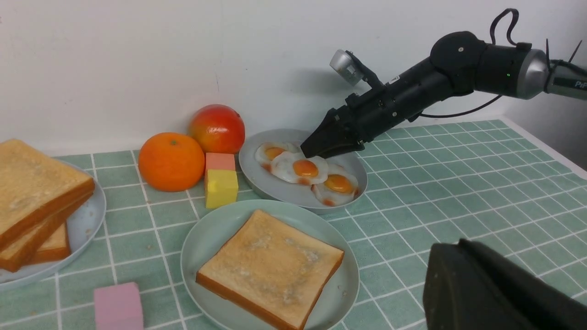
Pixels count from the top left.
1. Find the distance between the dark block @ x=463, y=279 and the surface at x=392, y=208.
Approx. 0.529 m
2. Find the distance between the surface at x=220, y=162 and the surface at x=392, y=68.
Approx. 0.352 m
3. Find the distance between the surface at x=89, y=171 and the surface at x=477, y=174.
Approx. 0.640 m
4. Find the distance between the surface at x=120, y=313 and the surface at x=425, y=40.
Approx. 0.610 m
